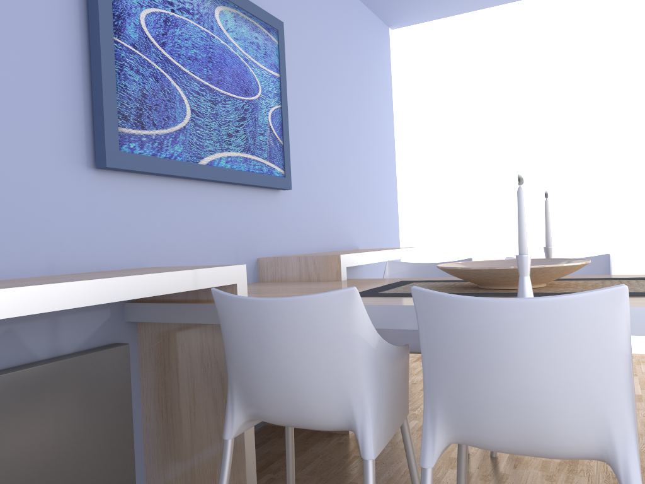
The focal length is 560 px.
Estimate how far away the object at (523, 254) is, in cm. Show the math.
Edge pixels: (520, 175), (525, 297)
True size ≈ 33.3 cm
Apparent size = √((525 − 520)² + (297 − 175)²) = 122 px
Distance from the camera = focal length × true size / apparent size = 560 × 33.3 / 122 = 152.9 cm
